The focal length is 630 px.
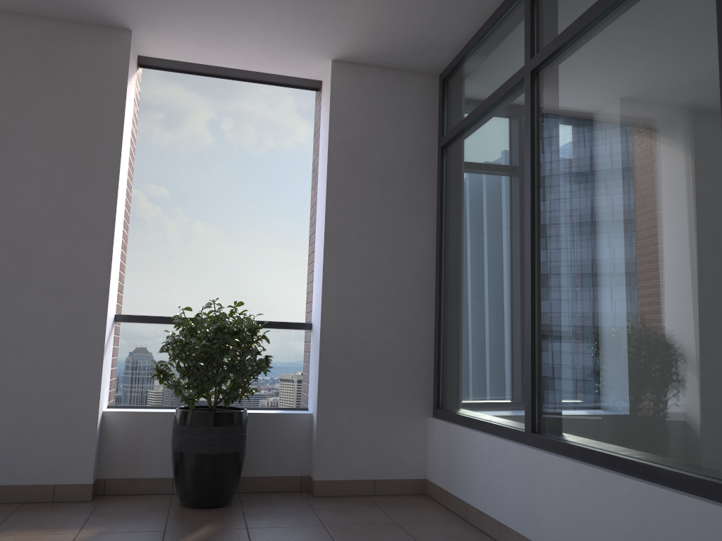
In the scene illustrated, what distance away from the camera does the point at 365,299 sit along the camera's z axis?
416 centimetres

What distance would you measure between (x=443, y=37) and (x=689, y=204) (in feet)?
7.63

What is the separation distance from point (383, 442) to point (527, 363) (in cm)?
142

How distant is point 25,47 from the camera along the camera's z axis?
3.83 meters

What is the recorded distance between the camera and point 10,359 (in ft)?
11.8

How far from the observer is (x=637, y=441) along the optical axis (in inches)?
88.9

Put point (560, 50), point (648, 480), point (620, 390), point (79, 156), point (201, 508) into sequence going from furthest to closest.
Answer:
point (79, 156) → point (201, 508) → point (560, 50) → point (620, 390) → point (648, 480)

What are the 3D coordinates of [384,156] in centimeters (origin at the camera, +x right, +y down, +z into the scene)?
(16, -79, 431)

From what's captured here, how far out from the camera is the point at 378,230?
4236mm

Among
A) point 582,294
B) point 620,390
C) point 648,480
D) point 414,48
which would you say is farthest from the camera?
point 414,48

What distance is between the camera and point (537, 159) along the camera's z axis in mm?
3085

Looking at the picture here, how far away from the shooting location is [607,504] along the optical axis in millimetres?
2298

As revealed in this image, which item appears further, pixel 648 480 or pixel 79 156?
pixel 79 156

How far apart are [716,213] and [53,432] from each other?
3507 millimetres

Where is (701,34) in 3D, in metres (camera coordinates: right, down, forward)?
(1.13, -0.79, 2.08)

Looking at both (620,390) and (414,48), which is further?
(414,48)

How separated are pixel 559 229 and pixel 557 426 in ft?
2.90

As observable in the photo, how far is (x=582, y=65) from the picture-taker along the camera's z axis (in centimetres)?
276

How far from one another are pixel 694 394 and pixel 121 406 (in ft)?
10.9

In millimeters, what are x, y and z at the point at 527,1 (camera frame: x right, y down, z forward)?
(864, -1394, 3241)

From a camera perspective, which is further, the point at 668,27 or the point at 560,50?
the point at 560,50

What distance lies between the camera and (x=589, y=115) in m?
2.68

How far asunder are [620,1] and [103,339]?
3.22m
